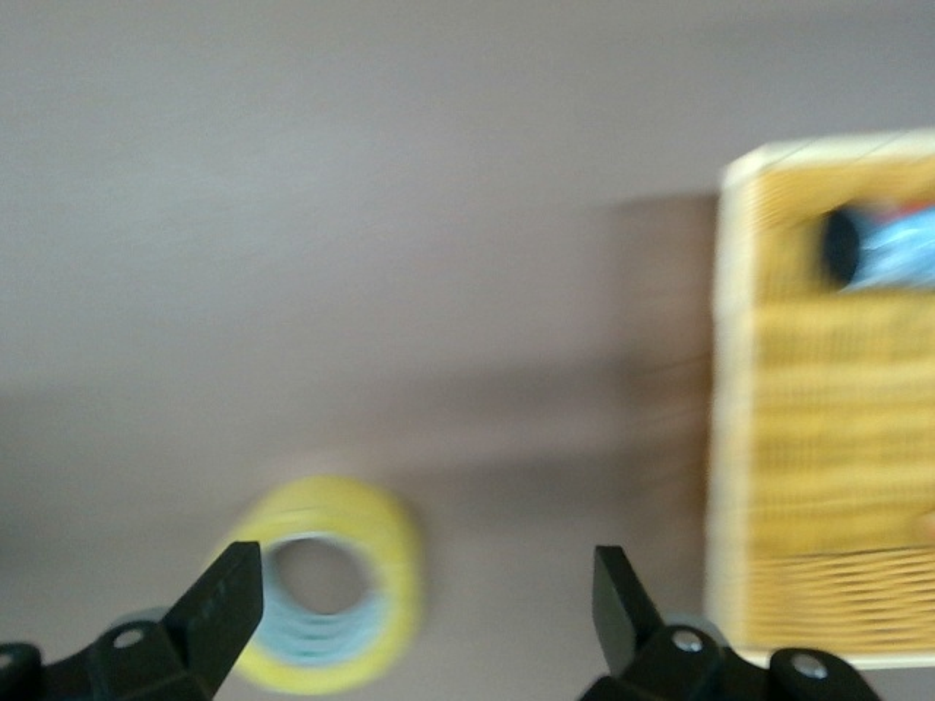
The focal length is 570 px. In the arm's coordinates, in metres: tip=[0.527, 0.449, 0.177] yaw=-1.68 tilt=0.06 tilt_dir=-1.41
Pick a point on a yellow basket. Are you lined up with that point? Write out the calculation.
Yellow basket: at (823, 497)
Where the gripper would land: (434, 421)
Gap right in the picture ≈ 0.250 m
Gap up in the picture ≈ -0.056 m
Picture right, in the arm's axes = (cos(yaw), sin(yaw)) = (cos(-1.68), sin(-1.68)) = (-0.109, -0.994)
Picture up, in the arm's axes = (-sin(yaw), cos(yaw)) = (0.994, -0.109)
Move = gap right × picture right + gap up × picture up = 0.250 × (-0.109, -0.994) + (-0.056) × (0.994, -0.109) = (-0.083, -0.242) m
Goal = tip + move = (0.527, 0.449) + (-0.083, -0.242) = (0.444, 0.207) m
Distance to move = √((-0.083)² + (-0.242)²) = 0.256 m
Lined up (within 0.02 m)? 0.256 ≥ 0.02, so no
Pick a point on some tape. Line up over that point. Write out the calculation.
Tape: at (303, 650)
Where the gripper would land: (434, 421)
Gap right in the picture ≈ -0.077 m
Gap up in the picture ≈ -0.124 m
Picture right, in the arm's axes = (cos(yaw), sin(yaw)) = (cos(-1.68), sin(-1.68)) = (-0.109, -0.994)
Picture up, in the arm's axes = (-sin(yaw), cos(yaw)) = (0.994, -0.109)
Move = gap right × picture right + gap up × picture up = -0.077 × (-0.109, -0.994) + (-0.124) × (0.994, -0.109) = (-0.115, 0.090) m
Goal = tip + move = (0.527, 0.449) + (-0.115, 0.090) = (0.412, 0.539) m
Distance to move = √((-0.115)² + 0.090²) = 0.146 m
Lined up already (within 0.02 m)? 0.146 ≥ 0.02, so no
